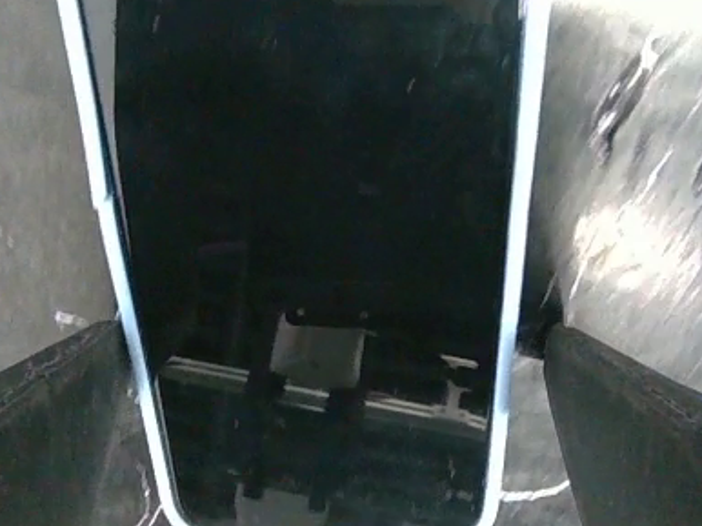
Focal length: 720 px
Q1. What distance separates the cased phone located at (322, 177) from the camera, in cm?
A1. 12.9 cm

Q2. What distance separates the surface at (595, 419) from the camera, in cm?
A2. 12.2 cm

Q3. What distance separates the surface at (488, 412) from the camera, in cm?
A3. 15.2 cm

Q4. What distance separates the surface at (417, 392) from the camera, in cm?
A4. 15.0 cm

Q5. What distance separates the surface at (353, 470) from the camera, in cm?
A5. 15.9 cm

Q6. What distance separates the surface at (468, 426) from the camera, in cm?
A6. 15.3 cm

